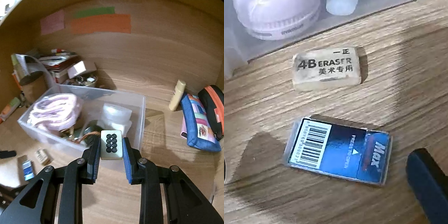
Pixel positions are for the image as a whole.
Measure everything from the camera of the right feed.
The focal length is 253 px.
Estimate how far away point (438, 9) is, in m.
0.179
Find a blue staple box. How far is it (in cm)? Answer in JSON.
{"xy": [339, 152], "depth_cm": 11.9}
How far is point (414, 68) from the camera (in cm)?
15.0
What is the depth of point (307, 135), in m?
0.126
